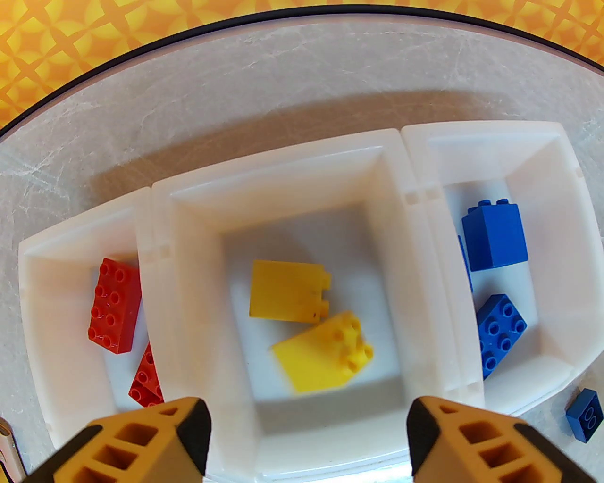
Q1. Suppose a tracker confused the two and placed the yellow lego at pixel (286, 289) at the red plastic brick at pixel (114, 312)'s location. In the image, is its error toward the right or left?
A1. Left

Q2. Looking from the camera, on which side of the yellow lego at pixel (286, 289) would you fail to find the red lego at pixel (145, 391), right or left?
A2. Right

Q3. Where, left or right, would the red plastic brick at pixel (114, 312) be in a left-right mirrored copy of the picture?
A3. Right

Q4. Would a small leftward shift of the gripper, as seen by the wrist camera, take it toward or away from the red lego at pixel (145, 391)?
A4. Toward

